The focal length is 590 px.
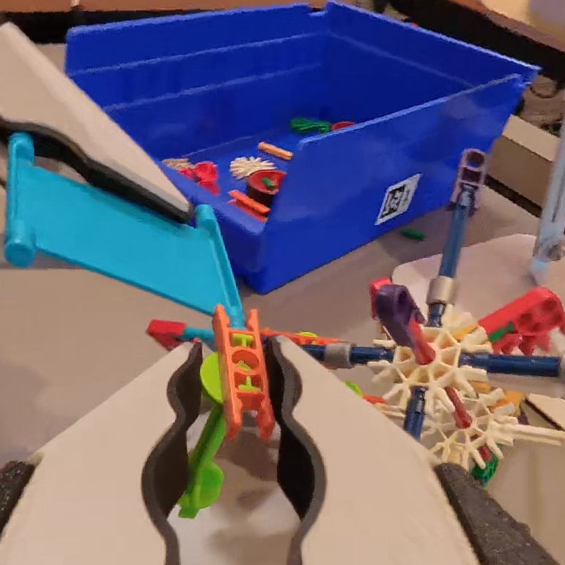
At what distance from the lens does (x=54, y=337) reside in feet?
1.068

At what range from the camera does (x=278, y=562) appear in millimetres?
228

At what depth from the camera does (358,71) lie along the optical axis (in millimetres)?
608

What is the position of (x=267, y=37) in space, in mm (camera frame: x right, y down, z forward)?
(-16, -202, 570)

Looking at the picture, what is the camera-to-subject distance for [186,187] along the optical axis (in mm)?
380

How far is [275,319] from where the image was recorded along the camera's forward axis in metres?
0.369

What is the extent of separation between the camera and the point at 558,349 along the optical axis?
19.8 cm

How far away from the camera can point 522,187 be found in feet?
1.930

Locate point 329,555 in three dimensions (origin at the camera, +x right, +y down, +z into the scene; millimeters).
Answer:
(6, 36, 73)

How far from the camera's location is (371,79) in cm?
60.1

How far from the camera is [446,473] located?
0.090 meters

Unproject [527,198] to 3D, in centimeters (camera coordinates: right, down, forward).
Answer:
(21.6, -6.5, 57.1)
